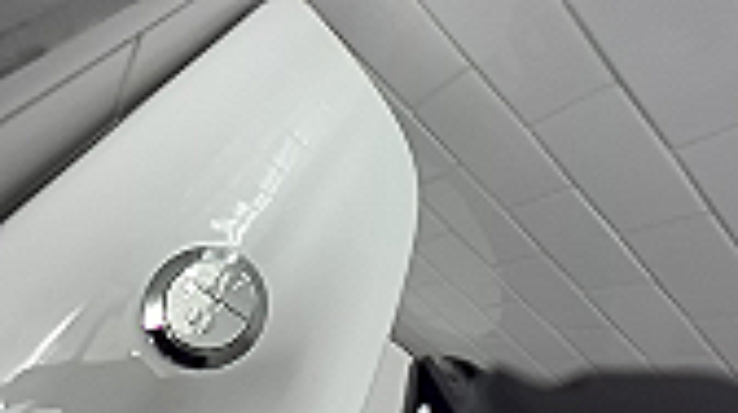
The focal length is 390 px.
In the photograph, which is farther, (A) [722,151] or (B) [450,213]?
(B) [450,213]

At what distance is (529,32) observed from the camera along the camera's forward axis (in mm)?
301

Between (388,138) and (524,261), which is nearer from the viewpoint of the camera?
(388,138)

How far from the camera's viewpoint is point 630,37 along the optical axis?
0.912 ft

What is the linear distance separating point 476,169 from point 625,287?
0.725 feet

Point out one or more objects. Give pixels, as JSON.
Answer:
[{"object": "flush button", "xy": [208, 300]}]

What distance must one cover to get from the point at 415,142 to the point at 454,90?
0.07 meters

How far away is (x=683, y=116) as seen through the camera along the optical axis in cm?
29.8

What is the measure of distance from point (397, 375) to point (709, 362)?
0.42 m

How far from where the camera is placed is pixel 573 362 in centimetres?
59.3

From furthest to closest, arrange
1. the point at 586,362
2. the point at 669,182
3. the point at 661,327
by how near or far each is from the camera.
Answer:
the point at 586,362, the point at 661,327, the point at 669,182

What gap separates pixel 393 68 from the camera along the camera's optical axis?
368mm

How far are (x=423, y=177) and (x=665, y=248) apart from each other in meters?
0.25

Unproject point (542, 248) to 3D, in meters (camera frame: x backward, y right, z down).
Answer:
(-0.447, 0.203, 0.035)

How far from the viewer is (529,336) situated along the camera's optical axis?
0.59 meters

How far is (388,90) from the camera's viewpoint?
382mm

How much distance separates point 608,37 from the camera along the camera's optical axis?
0.28m

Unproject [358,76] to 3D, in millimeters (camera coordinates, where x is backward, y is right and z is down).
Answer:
(-333, -5, -119)
